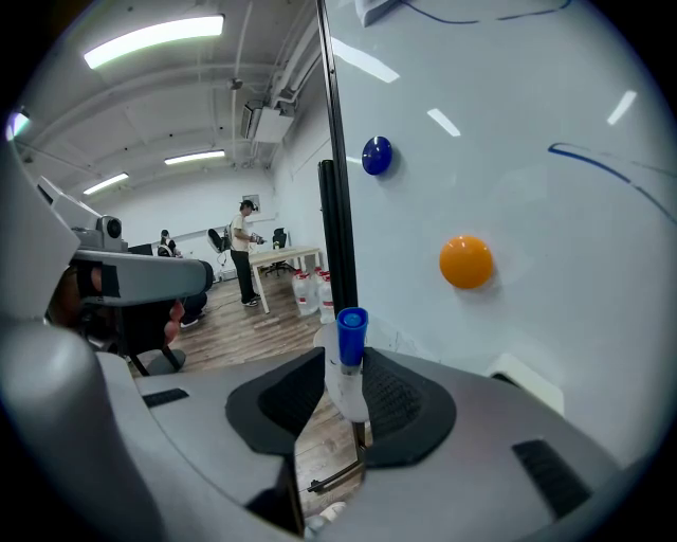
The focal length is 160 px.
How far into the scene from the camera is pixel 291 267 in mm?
3919

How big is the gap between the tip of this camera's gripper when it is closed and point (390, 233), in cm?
9.5

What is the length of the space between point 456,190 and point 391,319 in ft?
0.38

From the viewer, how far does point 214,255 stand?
11.562 ft

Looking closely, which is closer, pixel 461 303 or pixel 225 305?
pixel 461 303

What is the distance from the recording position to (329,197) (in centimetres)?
16.7

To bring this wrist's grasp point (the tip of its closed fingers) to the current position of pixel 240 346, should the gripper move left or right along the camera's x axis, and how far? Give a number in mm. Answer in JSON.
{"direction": "left", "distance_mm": 1100}

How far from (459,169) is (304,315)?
214.9 centimetres

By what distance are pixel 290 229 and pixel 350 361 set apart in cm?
383.5

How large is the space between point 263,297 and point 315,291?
738 mm

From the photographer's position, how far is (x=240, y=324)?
1.90m

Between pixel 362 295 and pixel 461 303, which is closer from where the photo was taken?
pixel 461 303

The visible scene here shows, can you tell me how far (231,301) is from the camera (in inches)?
102.57

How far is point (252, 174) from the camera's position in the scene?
350.5 centimetres

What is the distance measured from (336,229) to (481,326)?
0.16m

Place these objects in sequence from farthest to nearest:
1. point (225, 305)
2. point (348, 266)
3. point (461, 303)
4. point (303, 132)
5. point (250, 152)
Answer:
point (250, 152)
point (225, 305)
point (303, 132)
point (348, 266)
point (461, 303)

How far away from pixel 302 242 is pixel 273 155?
2.63 meters

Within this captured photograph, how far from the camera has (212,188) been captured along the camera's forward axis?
3.14 meters

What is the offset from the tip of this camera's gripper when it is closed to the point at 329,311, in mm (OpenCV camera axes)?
(-130, 440, 1748)

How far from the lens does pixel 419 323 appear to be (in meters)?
0.12

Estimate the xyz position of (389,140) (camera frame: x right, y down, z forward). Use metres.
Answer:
(0.036, -0.095, 0.096)

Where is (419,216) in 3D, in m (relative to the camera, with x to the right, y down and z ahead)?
(0.052, -0.035, 0.097)

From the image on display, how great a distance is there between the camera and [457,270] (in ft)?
0.25

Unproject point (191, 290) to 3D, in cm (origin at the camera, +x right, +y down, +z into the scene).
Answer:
(-10.2, 1.4, 8.6)

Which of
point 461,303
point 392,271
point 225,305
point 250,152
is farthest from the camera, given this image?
point 250,152

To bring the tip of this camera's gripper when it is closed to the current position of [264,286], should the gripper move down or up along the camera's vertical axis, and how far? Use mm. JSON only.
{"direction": "down", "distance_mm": 291}

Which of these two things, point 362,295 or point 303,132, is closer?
point 362,295
